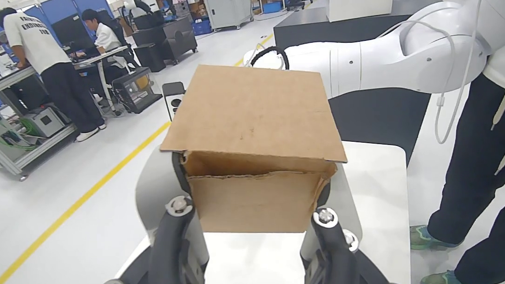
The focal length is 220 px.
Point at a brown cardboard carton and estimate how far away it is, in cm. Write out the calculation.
Position in the image: (257, 136)
Endpoints: (161, 146), (344, 155)
Size in pixels = √((344 - 161)² + (155 - 146)²) = 183 px
Real size ≈ 8.3 cm
Depth = focal length · real size / size in pixels = 220 · 8.3 / 183 = 10.0 cm
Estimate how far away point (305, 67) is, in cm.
37.4
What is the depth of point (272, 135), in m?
0.106
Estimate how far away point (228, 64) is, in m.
3.647
